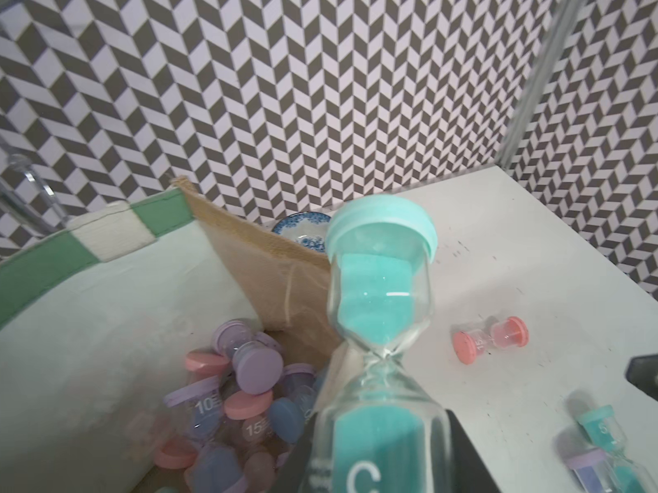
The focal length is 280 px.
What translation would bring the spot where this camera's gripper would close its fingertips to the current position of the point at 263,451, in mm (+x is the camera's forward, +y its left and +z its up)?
(180, 74, -134)

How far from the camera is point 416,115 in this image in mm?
559

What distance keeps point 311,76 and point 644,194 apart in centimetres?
63.4

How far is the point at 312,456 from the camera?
65mm

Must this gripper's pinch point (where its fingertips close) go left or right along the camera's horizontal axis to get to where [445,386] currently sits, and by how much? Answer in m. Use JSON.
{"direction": "right", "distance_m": 0.149}

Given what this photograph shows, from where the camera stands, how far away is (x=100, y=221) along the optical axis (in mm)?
227

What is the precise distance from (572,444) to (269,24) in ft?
2.110

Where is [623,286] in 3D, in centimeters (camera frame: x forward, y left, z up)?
(44.2, -54.1, -6.8)

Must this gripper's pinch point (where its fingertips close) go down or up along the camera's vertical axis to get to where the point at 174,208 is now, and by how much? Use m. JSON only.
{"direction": "up", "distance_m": 0.083}

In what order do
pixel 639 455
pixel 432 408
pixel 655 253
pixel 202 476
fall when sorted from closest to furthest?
1. pixel 432 408
2. pixel 202 476
3. pixel 639 455
4. pixel 655 253

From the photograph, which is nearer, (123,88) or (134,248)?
(134,248)

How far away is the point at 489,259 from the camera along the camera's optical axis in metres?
0.489

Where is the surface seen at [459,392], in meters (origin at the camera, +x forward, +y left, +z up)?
(0.348, -0.179, -0.186)

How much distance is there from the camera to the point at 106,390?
262mm

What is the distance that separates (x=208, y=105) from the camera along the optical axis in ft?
1.439

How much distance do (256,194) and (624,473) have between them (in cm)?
64.7

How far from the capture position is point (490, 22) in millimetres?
488

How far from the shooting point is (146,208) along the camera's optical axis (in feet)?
0.788

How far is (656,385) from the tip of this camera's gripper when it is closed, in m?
0.198

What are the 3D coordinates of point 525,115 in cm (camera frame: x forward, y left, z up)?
(63.5, -48.3, 30.1)

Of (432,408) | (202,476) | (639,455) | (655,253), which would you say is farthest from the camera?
(655,253)

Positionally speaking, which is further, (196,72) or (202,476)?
(196,72)

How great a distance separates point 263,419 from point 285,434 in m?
0.026

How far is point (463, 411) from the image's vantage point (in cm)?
33.4

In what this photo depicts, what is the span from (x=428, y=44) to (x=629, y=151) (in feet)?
1.384

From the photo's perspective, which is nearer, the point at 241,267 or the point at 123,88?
the point at 241,267

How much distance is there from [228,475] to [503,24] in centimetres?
75.0
